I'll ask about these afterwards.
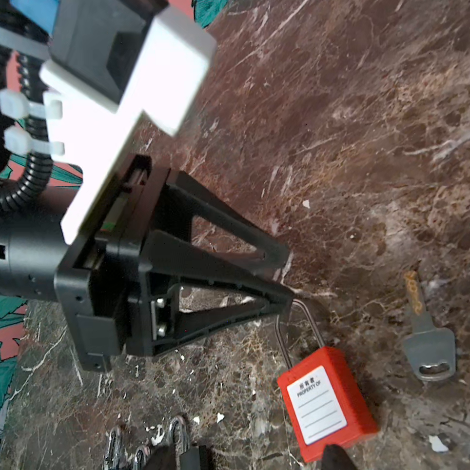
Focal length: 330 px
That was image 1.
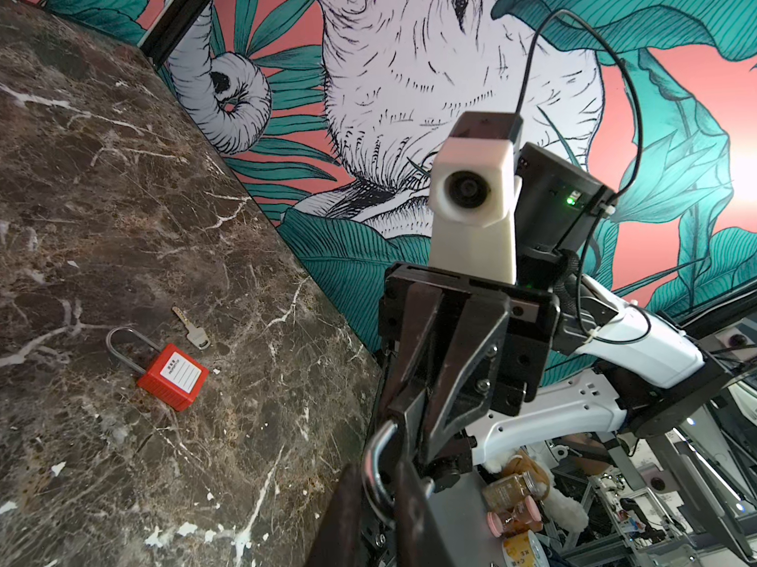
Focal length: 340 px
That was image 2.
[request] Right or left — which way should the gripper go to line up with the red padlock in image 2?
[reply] Left
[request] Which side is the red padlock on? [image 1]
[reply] Right
